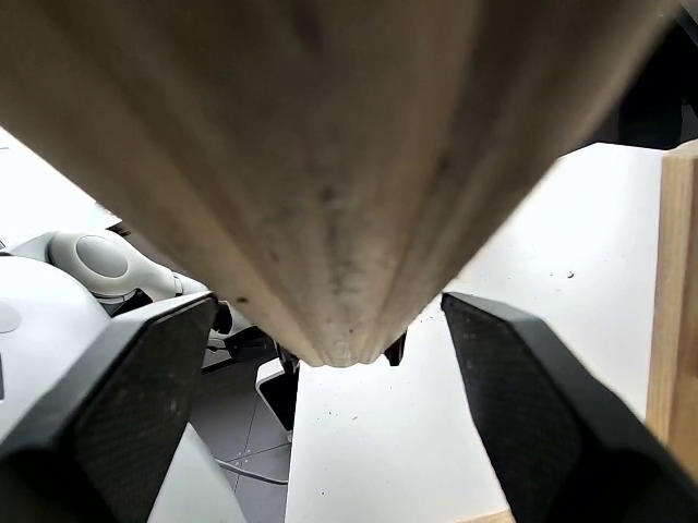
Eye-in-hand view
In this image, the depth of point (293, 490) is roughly 33.9 cm.
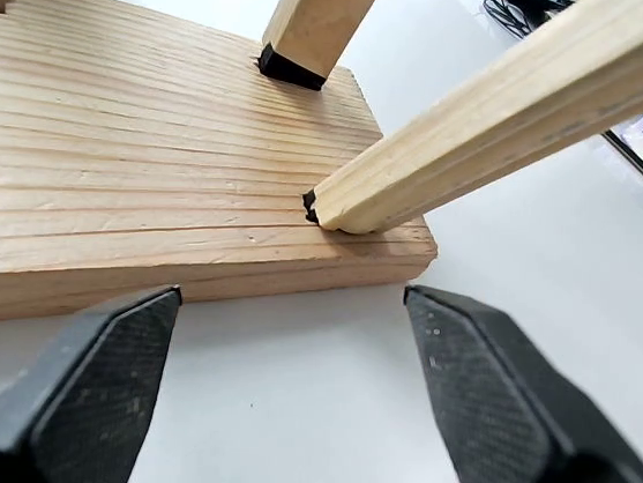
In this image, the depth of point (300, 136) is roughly 17.5 cm.
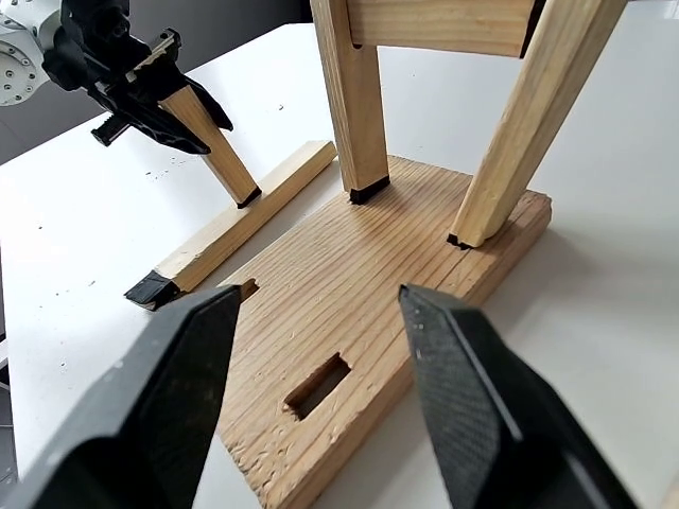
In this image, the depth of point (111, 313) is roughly 26.2 cm.
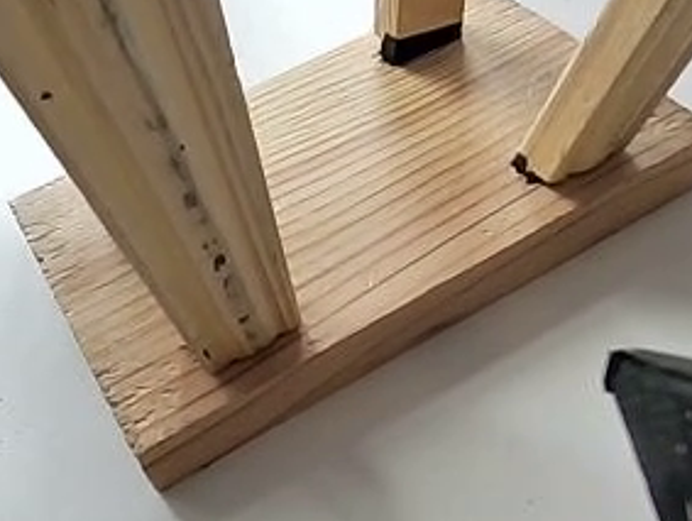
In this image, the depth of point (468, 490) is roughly 22.5 cm.
